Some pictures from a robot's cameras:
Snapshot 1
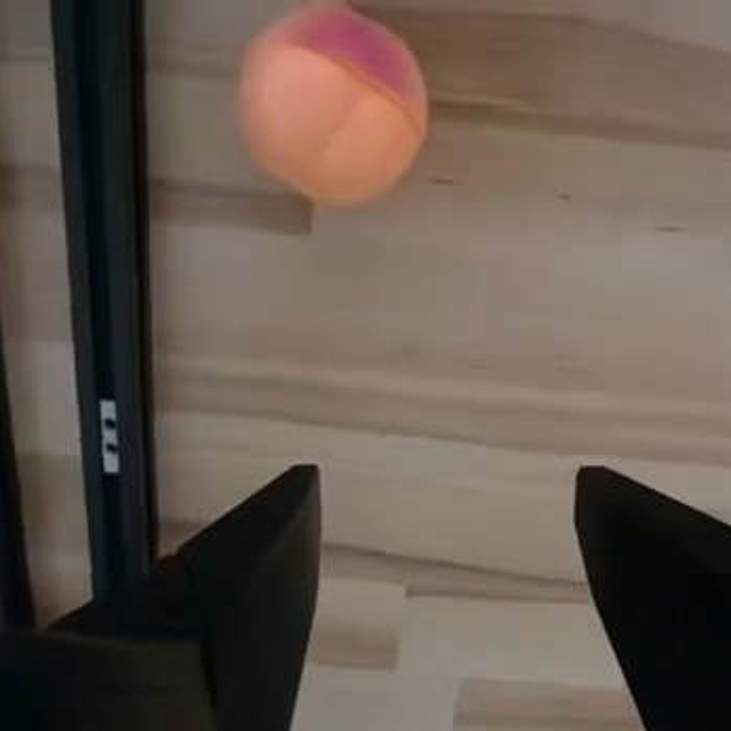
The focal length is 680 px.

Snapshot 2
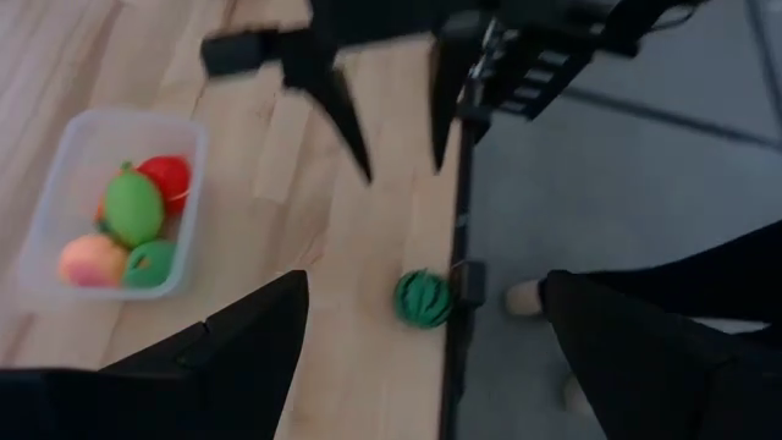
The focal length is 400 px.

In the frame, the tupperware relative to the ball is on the left.
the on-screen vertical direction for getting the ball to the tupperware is up
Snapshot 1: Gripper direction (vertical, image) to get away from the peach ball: down.
